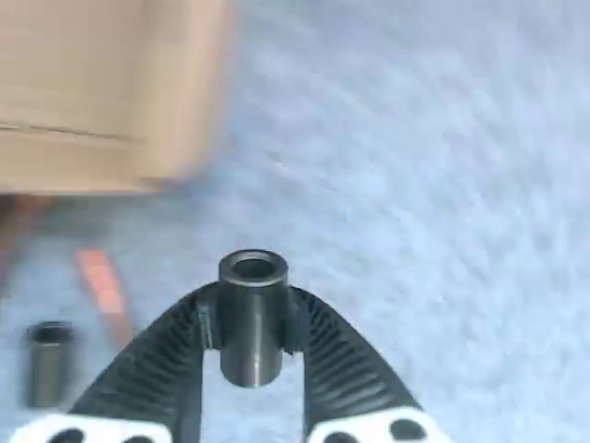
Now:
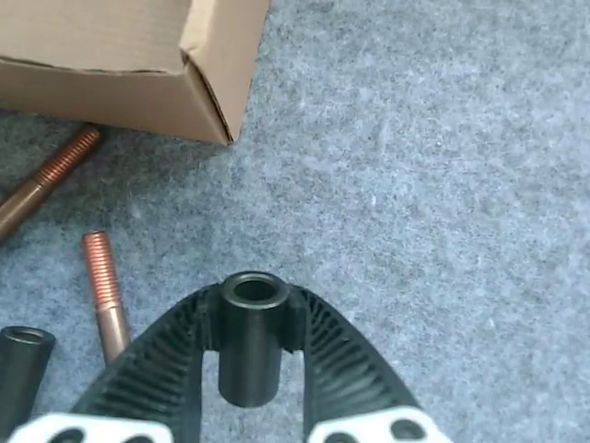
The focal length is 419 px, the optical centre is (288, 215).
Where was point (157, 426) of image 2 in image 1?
on the gripper
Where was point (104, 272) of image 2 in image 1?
[106, 288]
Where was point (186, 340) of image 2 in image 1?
on the gripper
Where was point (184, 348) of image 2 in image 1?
on the gripper
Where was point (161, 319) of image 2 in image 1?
on the gripper
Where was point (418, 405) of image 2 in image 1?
on the gripper
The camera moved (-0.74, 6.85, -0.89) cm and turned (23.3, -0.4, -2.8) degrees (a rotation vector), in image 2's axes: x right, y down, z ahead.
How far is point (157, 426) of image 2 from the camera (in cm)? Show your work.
Match in image 1: it moves with the camera, so can't triangulate
Depth ≈ 7.3 cm
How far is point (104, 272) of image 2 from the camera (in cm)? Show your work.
Match in image 1: (106, 288)
Lens distortion: small
Without the rotation = (106, 288) rotated by (-23.3, 0.4, 2.8) degrees = (70, 477)
Parallax in y = 477 − 272 = 205 px
Pixels from centre = 477 − 215 = 262 px
Depth = (focal length × move down − pixels from centre × move ahead) ÷ parallax = (419 × 6.85 − 262 × (-0.89)) ÷ 205 = (2870.15 − (-233.18)) ÷ 205 = 3103.33 ÷ 205 = 15.1 cm
